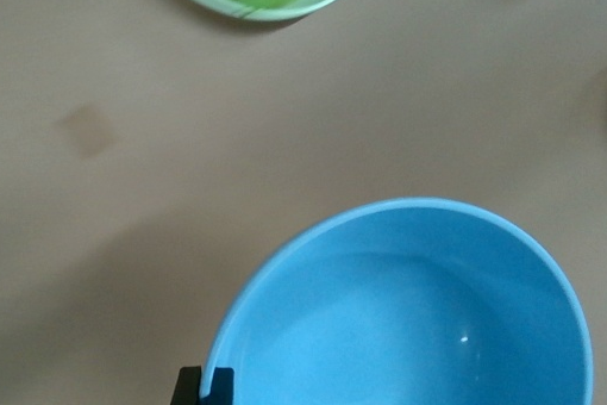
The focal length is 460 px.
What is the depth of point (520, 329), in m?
0.149
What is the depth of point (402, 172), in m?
0.374
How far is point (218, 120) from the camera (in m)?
0.313
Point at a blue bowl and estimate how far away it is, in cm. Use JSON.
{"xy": [413, 328], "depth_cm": 16.7}
